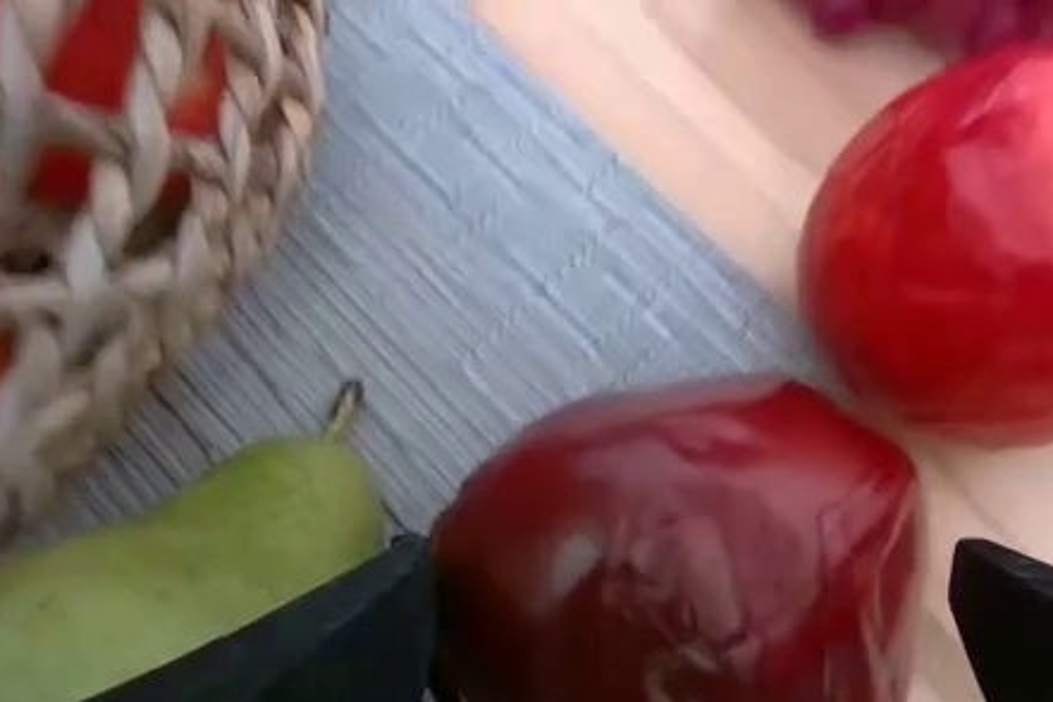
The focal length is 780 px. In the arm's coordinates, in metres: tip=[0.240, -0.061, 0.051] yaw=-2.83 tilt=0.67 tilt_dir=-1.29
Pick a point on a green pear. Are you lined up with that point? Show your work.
Green pear: at (142, 600)
Going straight down, the gripper lands at: (709, 565)
Error right in the image ≈ -0.081 m
Error up in the image ≈ -0.006 m
Image right, in the arm's axes = (cos(yaw), sin(yaw)) = (cos(-2.83), sin(-2.83)) = (-0.952, -0.307)
Image up, in the arm's axes = (-sin(yaw), cos(yaw)) = (0.307, -0.952)
Move = error right · image right + error up · image up = -0.081 · (-0.952, -0.307) + (-0.006) · (0.307, -0.952) = (0.075, 0.031) m
Goal = tip + move = (0.240, -0.061) + (0.075, 0.031) = (0.315, -0.030) m
Length of the move = √(0.075² + 0.031²) = 0.081 m
Lined up (within 0.02 m)? 0.081 ≥ 0.02, so no
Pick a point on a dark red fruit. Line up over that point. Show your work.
Dark red fruit: at (676, 607)
Going straight down, the gripper lands at: (709, 565)
Error right in the image ≈ -0.005 m
Error up in the image ≈ -0.007 m
Image right, in the arm's axes = (cos(yaw), sin(yaw)) = (cos(-2.83), sin(-2.83)) = (-0.952, -0.307)
Image up, in the arm's axes = (-sin(yaw), cos(yaw)) = (0.307, -0.952)
Move = error right · image right + error up · image up = -0.005 · (-0.952, -0.307) + (-0.007) · (0.307, -0.952) = (0.003, 0.008) m
Goal = tip + move = (0.240, -0.061) + (0.003, 0.008) = (0.243, -0.053) m
Length of the move = √(0.003² + 0.008²) = 0.009 m
Already lined up (within 0.02 m)? 0.009 < 0.02, so yes
